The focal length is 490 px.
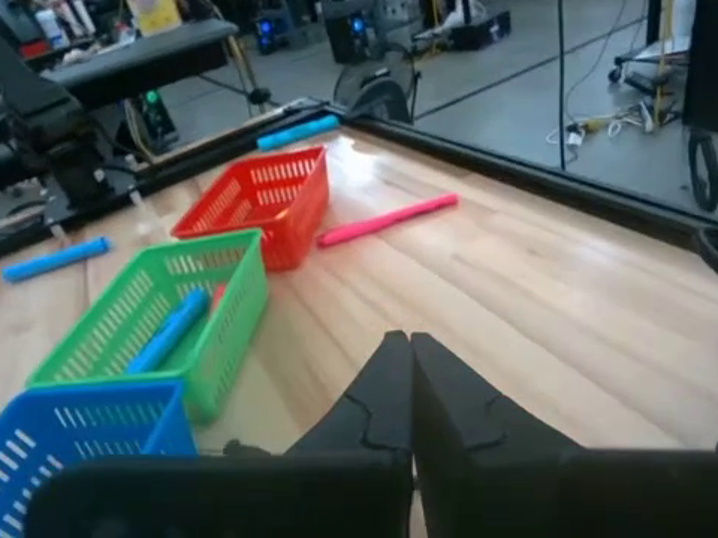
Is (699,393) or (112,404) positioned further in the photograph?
(112,404)

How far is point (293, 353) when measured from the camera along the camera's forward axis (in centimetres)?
33.8

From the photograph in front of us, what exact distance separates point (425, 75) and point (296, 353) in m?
4.270

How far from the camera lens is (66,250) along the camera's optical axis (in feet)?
1.834

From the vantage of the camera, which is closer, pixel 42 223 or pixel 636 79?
pixel 42 223

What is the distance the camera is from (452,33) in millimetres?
4639

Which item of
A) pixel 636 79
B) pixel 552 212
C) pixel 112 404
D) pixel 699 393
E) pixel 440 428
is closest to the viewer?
pixel 440 428

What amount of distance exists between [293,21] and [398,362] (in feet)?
24.555

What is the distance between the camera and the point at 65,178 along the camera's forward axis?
64.7 centimetres

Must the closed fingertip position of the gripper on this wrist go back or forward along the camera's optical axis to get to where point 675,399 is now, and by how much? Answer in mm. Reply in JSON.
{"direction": "forward", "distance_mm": 131}

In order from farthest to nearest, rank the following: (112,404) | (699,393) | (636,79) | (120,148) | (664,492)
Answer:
1. (636,79)
2. (120,148)
3. (112,404)
4. (699,393)
5. (664,492)

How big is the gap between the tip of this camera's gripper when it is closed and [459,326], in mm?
219

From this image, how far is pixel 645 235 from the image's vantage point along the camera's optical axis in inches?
13.76

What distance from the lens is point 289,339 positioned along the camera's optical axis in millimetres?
351

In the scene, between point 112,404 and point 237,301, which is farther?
point 237,301

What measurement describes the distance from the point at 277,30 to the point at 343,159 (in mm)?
6850

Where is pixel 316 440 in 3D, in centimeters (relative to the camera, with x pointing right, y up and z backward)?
(-0.5, -2.2, -6.1)

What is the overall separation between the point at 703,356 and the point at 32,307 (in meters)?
0.577

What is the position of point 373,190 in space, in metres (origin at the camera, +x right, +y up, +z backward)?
(0.015, 0.084, -0.520)

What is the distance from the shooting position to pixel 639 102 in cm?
257.1

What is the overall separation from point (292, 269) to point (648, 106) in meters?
2.692

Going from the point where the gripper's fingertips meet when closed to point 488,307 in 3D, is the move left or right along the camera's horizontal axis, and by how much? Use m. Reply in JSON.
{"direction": "right", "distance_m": 0.077}

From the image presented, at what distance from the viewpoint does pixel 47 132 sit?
602 mm

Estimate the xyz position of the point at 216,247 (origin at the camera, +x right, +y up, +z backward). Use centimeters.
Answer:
(-11.5, 1.7, -39.1)

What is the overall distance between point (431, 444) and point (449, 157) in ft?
1.598

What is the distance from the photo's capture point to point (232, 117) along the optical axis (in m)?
3.870

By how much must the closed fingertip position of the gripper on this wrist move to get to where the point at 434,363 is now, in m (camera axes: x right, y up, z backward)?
(0.002, 0.002, 0.022)
